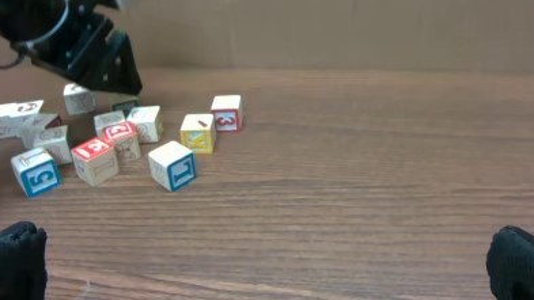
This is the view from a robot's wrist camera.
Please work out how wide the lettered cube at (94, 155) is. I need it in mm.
39 mm

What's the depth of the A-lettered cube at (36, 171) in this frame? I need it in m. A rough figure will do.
0.40 m

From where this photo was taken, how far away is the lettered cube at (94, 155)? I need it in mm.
406 mm

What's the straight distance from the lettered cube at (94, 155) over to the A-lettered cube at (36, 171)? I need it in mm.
55 mm

